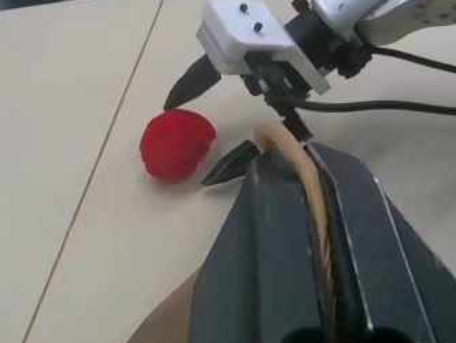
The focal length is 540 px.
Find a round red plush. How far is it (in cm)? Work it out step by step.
Location: (177, 137)
Edge pixels: (157, 178), (191, 111)
Apparent span = sqrt((191 - 157)^2 + (178 - 111)^2) = 75 px
True span: about 6.0 cm
Distance = focal length * true span / apparent span = 540 * 6.0 / 75 = 43.2 cm
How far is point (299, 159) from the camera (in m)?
0.080
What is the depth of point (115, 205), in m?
0.411
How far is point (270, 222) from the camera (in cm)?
6.7
